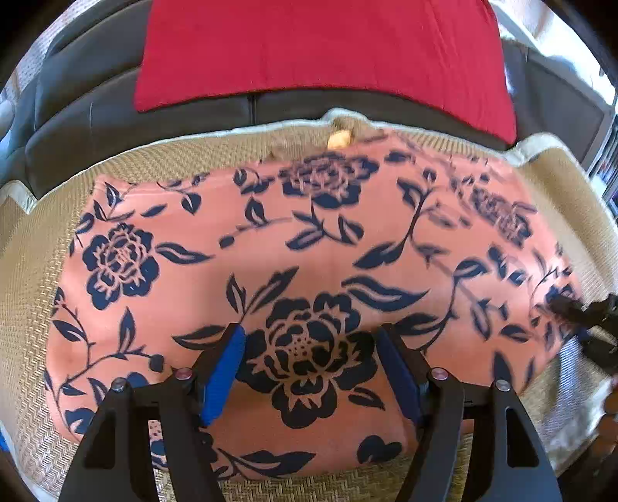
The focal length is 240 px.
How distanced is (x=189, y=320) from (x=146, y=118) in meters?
0.399

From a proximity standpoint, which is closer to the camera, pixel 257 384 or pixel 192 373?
pixel 192 373

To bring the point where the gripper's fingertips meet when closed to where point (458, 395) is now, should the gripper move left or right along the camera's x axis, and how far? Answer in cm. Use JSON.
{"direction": "right", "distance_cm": 4.9}

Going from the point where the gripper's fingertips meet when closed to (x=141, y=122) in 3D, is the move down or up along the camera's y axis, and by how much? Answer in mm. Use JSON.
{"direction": "up", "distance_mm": 284}

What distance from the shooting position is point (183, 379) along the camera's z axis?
6.8 cm

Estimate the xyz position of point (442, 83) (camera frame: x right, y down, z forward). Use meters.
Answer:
(0.257, -0.339, 0.299)

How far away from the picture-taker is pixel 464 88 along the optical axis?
0.298 meters

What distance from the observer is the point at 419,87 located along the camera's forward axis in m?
0.310

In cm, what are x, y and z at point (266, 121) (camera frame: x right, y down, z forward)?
(-7.1, -24.5, 35.8)

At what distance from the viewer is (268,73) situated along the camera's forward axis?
29.3 centimetres

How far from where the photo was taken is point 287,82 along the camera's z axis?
0.308 m

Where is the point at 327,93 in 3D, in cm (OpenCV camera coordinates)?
(3.4, -28.9, 33.2)

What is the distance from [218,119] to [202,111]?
0.111 feet

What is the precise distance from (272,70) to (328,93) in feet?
0.342

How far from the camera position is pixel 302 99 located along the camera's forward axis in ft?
1.105

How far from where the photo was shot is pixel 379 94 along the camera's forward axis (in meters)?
0.332

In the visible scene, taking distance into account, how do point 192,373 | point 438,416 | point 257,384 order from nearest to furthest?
point 438,416 → point 192,373 → point 257,384

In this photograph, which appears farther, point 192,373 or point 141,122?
point 141,122

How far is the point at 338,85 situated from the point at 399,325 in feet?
1.264

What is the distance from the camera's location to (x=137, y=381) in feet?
0.320

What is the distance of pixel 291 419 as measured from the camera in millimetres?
95

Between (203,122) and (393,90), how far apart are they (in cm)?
33.9

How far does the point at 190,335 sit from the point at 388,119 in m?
0.452

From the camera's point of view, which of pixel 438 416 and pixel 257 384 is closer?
pixel 438 416

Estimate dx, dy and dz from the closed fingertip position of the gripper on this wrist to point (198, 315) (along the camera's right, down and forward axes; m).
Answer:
(-0.062, -0.005, -0.007)

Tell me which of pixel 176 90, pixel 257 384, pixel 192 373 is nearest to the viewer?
pixel 192 373

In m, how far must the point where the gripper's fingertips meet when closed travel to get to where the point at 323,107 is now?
0.377
